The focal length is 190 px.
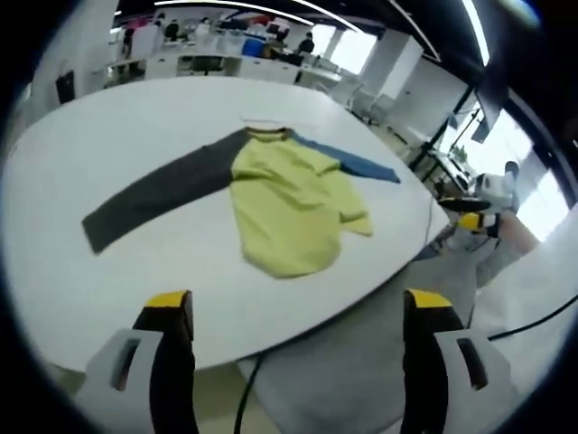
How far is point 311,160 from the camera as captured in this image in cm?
47.5

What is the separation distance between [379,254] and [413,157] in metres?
2.285

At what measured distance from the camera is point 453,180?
0.672 m

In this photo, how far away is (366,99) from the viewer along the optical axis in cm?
305.2

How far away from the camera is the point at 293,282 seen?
27.7cm

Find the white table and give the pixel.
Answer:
(108, 289)

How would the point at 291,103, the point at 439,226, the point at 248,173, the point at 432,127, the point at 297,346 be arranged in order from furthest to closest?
the point at 432,127
the point at 291,103
the point at 439,226
the point at 248,173
the point at 297,346

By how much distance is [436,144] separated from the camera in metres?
0.852

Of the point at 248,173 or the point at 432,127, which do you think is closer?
the point at 248,173

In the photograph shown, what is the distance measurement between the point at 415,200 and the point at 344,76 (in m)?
2.444

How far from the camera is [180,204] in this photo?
286 millimetres

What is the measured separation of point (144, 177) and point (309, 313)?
385mm

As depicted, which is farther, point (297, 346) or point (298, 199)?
point (298, 199)

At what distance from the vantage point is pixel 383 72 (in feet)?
10.227

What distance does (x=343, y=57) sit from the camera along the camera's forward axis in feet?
14.208

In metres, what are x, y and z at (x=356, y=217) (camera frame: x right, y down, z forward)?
(0.133, 0.012, 0.414)

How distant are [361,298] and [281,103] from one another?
0.800 meters

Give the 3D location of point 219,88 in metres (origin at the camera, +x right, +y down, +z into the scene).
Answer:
(-0.354, -0.565, 0.688)
